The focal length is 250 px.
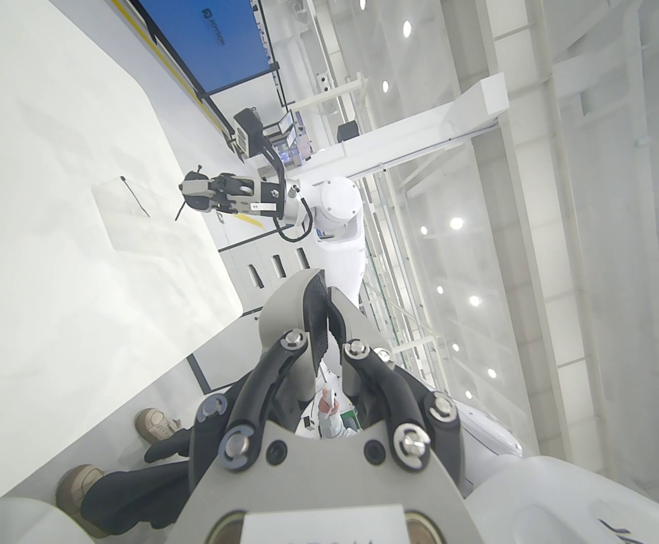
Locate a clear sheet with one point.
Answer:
[124,233]

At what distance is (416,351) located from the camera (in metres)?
4.41

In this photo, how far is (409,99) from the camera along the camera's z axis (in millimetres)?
3147

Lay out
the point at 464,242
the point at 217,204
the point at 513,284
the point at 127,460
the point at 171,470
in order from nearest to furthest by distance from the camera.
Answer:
1. the point at 217,204
2. the point at 171,470
3. the point at 127,460
4. the point at 513,284
5. the point at 464,242

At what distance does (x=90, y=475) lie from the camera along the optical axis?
2.284 ft

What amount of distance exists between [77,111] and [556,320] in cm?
329.4

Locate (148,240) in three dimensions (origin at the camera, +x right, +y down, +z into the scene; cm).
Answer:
(-30.9, -8.1, 40.7)

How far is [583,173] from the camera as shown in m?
1.79

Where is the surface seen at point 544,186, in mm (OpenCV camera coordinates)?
(1936, -882, 2002)

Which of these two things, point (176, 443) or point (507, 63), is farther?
point (507, 63)

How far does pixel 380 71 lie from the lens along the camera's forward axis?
3492 millimetres

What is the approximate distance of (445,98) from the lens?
2.61m

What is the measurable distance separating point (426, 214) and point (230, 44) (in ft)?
10.24

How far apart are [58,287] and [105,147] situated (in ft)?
0.88

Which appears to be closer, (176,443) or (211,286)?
(211,286)

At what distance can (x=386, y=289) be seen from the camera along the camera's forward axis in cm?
492.5

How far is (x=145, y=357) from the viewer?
12.92 inches

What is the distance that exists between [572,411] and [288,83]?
5.87m
